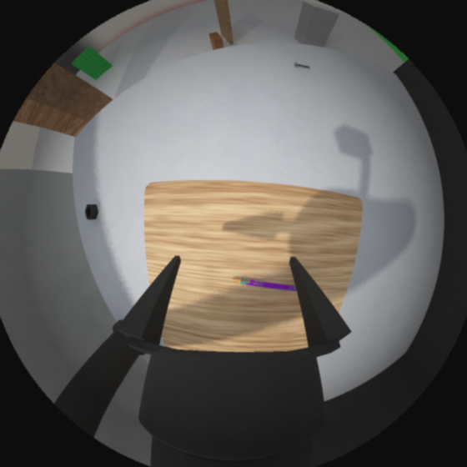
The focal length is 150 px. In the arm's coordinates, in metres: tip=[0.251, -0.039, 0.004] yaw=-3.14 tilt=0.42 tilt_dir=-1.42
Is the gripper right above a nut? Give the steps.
Nut: at (93, 212)
Where the gripper would land: (237, 247)
Offset right in the picture ≈ -0.233 m
Offset up in the picture ≈ 0.047 m
Picture right, in the arm's axes = (cos(yaw), sin(yaw)) = (cos(-3.14), sin(-3.14)) = (-1.000, -0.002)
Picture up, in the arm's axes = (-sin(yaw), cos(yaw)) = (0.002, -1.000)
Move = offset right × picture right + offset up × picture up = -0.233 × (-1.000, -0.002) + 0.047 × (0.002, -1.000) = (0.233, -0.047) m
New position = tip + move = (0.251, -0.039) + (0.233, -0.047) = (0.484, -0.086) m
Distance to move = √(0.233² + (-0.047)²) = 0.238 m
Lined up (within 0.02 m)? 0.238 ≥ 0.02, so no
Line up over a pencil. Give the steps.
Pencil: at (264, 284)
Where the gripper would land: (237, 247)
Offset right in the picture ≈ 0.034 m
Offset up in the picture ≈ -0.044 m
Picture right, in the arm's axes = (cos(yaw), sin(yaw)) = (cos(-3.14), sin(-3.14)) = (-1.000, -0.002)
Picture up, in the arm's axes = (-sin(yaw), cos(yaw)) = (0.002, -1.000)
Move = offset right × picture right + offset up × picture up = 0.034 × (-1.000, -0.002) + (-0.044) × (0.002, -1.000) = (-0.034, 0.044) m
New position = tip + move = (0.251, -0.039) + (-0.034, 0.044) = (0.217, 0.005) m
Distance to move = √((-0.034)² + 0.044²) = 0.056 m
Lined up already (within 0.02 m)? 0.056 ≥ 0.02, so no
